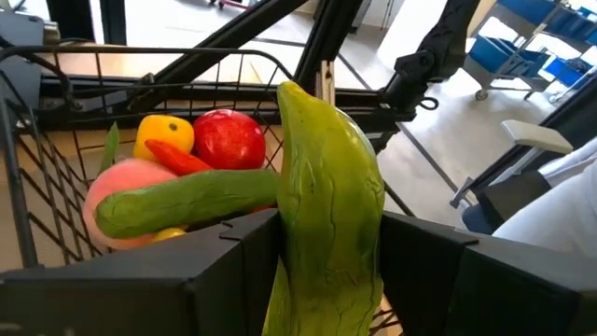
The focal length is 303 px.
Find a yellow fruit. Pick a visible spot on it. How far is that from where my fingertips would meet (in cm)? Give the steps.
Where the fingertips would meet: at (329, 224), depth: about 11.0 cm
Yellow fruit: at (163, 133), depth: about 25.7 cm
Ahead = object depth - fingertip depth = 25.7 - 11.0 = 14.7 cm
Right of the fingertips: about -12.8 cm
Down from the fingertips: about -5.2 cm
Distance = sqrt(ahead^2 + right^2 + down^2) = sqrt(14.7^2 + (-12.8)^2 + (-5.2)^2) = 20.2 cm
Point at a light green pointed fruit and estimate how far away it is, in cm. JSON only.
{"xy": [326, 187], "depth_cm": 9.2}
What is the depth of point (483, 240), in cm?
6.6
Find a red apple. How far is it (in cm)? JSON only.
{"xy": [229, 139], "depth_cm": 28.3}
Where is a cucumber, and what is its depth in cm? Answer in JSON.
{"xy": [187, 200], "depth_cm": 20.7}
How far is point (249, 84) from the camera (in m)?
0.444
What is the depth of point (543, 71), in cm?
324.6
